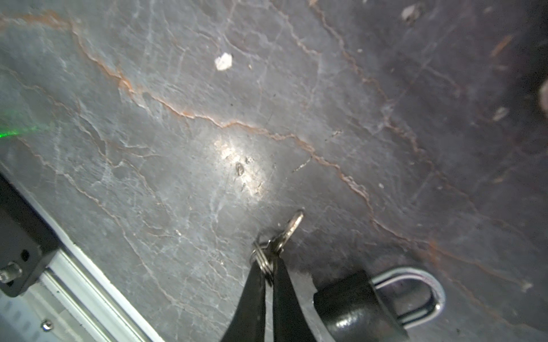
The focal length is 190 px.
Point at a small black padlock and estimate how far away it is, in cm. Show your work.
Pixel: (356, 317)
Endpoints: (317, 313), (445, 299)
Size in pixels = sqrt((445 - 317)**2 + (313 - 299)**2) = 129 px
Physical size ~ 5.4 cm
Distance from the camera = focal length * physical size / size in pixels = 190 * 5.4 / 129 = 8.0 cm
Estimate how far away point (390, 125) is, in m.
0.077
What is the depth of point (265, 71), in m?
0.082
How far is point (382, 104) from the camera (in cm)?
7.6
